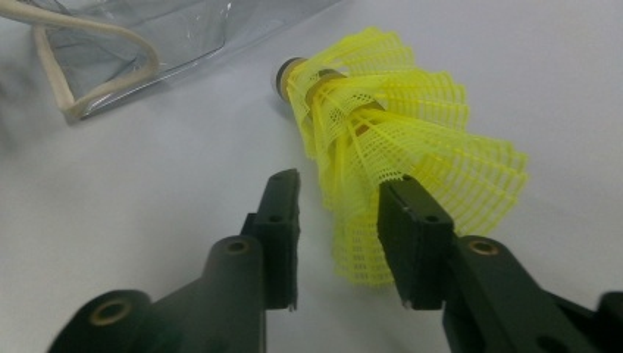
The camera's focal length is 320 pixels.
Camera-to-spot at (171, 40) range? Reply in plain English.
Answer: Estimated at 10.2 in.
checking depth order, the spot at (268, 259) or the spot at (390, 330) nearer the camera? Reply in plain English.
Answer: The spot at (268, 259) is nearer the lens.
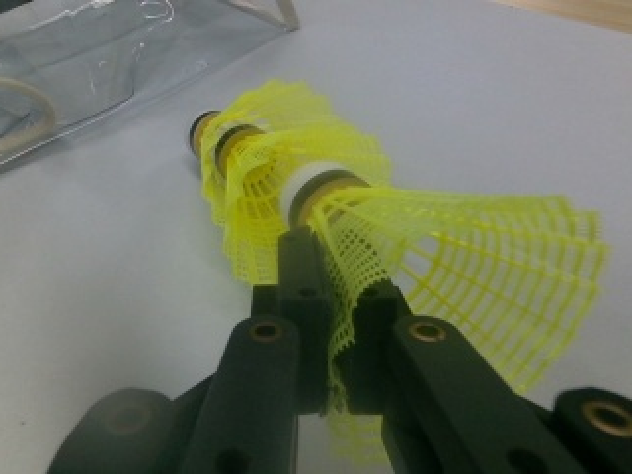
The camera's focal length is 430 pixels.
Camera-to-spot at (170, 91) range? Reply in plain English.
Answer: Estimated at 10.6 in.
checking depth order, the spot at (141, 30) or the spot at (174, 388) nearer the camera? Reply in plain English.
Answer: The spot at (174, 388) is nearer the lens.
